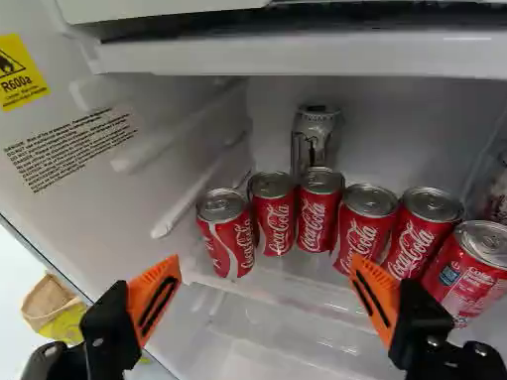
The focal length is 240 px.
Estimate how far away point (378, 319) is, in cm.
14.4
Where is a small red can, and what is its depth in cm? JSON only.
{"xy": [319, 185], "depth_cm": 26.6}
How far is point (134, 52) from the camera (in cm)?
14.7
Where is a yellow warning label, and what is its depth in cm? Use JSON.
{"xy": [0, 61], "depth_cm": 12.0}
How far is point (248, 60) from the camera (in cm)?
12.9
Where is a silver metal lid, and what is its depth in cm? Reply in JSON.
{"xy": [487, 241], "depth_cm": 19.2}
